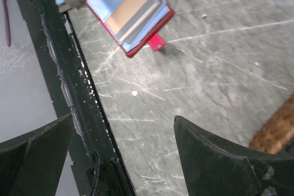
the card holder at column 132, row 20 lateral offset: 1 centimetre to the right.
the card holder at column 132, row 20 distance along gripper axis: 21 centimetres.
